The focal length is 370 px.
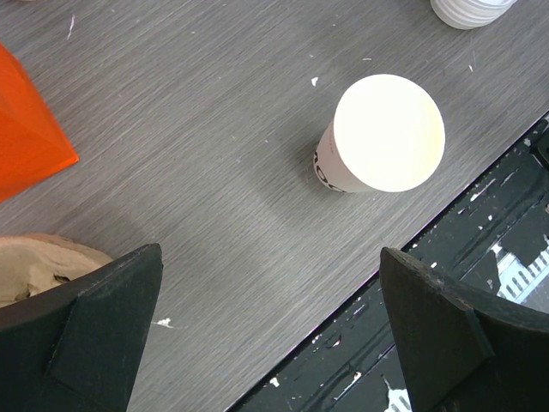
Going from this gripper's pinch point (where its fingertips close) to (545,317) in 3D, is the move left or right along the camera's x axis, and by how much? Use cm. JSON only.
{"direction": "right", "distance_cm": 5.9}

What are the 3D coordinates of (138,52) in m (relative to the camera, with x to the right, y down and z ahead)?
(-0.132, -0.149, 0.360)

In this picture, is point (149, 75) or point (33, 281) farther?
point (149, 75)

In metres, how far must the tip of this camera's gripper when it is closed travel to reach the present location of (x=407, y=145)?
0.173

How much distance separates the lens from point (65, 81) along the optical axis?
34.7cm

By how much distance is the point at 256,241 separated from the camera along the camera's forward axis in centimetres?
36.1

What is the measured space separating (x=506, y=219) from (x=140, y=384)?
1.347 feet

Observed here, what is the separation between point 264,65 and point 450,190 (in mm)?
238

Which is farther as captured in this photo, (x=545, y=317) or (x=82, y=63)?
(x=82, y=63)

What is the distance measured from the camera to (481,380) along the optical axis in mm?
76

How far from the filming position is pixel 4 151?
0.839 ft

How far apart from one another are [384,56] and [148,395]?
1.355 ft

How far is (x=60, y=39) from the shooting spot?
1.147 ft

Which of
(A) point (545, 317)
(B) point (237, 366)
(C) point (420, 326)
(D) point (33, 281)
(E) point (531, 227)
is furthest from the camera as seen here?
(E) point (531, 227)

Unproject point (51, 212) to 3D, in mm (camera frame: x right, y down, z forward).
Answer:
(-202, 6, 334)

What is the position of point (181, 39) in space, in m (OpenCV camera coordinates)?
(-0.093, -0.166, 0.368)

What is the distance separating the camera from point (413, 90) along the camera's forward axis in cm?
27.8

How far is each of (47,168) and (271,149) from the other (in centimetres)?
20.1

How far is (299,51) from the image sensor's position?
386 millimetres

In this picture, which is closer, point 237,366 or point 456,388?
point 456,388

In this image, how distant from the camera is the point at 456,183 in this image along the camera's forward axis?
0.400m

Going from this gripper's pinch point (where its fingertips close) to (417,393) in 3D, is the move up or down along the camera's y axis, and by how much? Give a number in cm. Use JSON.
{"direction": "down", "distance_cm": 3.8}

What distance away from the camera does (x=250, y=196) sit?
36.4 cm

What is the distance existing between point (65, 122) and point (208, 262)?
186mm

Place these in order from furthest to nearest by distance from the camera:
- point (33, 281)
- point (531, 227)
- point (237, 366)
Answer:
point (531, 227) → point (237, 366) → point (33, 281)

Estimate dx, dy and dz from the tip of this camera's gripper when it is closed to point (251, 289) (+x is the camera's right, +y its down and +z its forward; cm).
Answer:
(-2.0, 6.1, 20.6)

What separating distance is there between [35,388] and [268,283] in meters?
0.293
